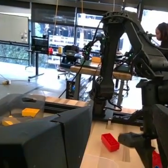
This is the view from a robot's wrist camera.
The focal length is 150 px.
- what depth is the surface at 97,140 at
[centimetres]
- 50.4 cm from the camera.
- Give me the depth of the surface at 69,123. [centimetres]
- 7.0 cm.
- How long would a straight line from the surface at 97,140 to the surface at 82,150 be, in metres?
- About 0.447 m apart.
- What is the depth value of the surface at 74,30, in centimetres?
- Its depth is about 441.4 cm.
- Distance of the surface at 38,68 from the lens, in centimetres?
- Roughly 471.2 cm.
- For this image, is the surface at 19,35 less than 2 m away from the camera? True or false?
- false
